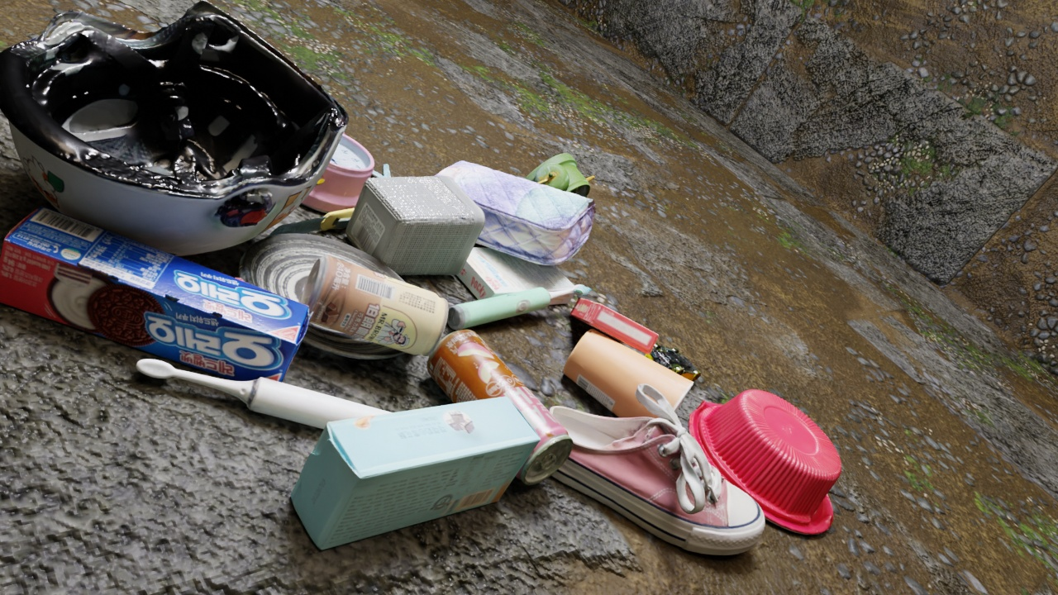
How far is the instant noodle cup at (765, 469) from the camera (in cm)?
85.8
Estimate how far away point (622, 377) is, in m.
0.77
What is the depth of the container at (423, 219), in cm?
83.2
